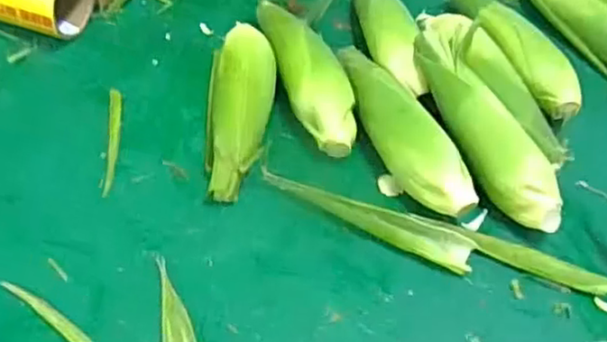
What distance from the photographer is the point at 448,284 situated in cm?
60.9

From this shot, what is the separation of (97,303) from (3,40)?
1.298ft

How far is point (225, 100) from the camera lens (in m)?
0.685

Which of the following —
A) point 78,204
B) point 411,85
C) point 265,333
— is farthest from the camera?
point 411,85

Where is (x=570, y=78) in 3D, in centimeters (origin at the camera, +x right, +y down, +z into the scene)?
(29.5, -10.2, 72.4)

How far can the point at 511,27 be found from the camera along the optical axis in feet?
2.523

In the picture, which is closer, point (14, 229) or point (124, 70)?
point (14, 229)

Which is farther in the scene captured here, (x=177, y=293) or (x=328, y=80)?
(x=328, y=80)

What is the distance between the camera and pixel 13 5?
746 mm

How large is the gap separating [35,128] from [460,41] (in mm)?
469

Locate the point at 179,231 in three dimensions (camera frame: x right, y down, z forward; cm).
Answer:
(-11.8, 5.8, 62.5)

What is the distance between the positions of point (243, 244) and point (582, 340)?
317 mm

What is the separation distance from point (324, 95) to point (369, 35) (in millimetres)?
146

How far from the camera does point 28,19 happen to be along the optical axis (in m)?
0.753

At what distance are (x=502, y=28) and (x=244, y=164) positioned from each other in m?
0.358

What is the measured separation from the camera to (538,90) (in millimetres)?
741

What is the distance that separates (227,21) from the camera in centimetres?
85.5

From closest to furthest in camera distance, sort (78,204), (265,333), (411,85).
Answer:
(265,333), (78,204), (411,85)

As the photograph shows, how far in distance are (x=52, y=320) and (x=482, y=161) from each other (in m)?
0.435

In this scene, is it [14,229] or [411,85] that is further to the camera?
[411,85]

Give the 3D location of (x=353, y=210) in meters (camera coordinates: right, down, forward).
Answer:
(0.047, 0.038, 0.628)

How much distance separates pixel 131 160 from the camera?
680mm

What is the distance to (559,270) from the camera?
2.035 feet
